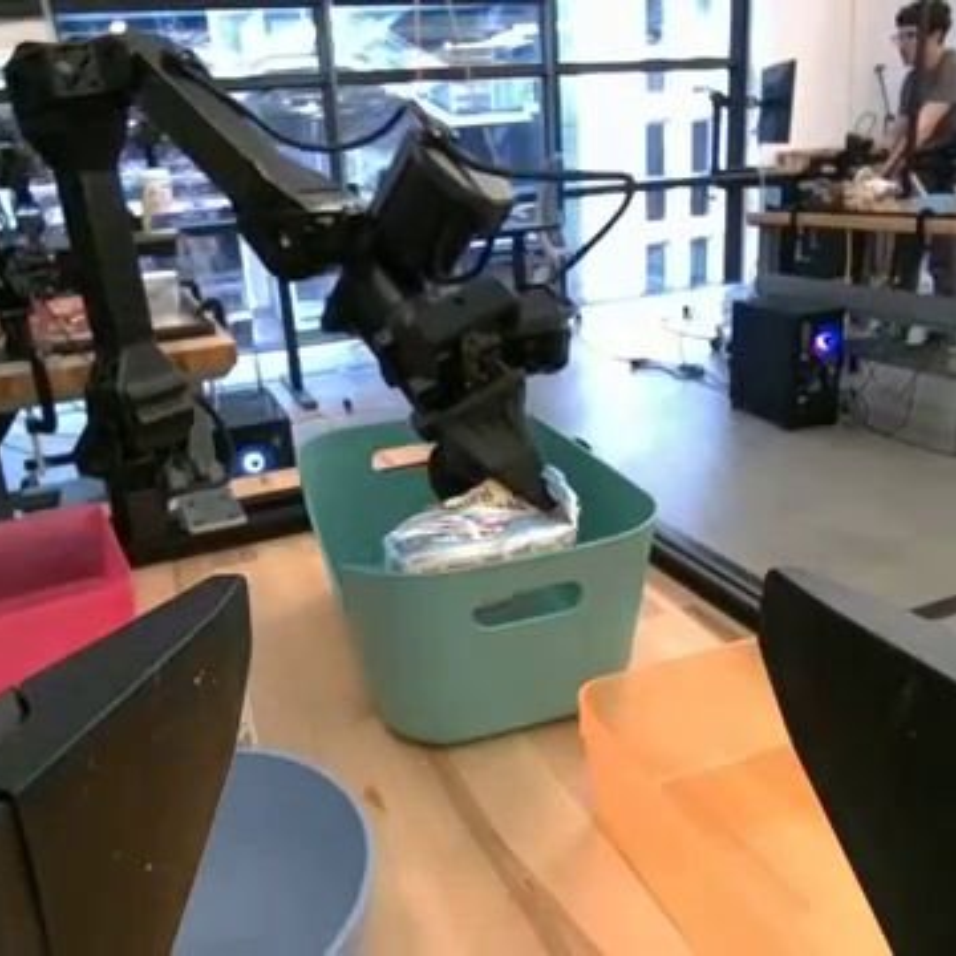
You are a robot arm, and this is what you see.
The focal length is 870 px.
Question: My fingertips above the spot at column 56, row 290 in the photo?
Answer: No.

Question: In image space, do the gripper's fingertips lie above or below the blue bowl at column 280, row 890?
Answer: In the picture, the gripper's fingertips are above the blue bowl at column 280, row 890.

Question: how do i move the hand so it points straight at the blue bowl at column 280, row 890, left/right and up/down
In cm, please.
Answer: Shift 8.1 centimetres to the left and 24.1 centimetres down.

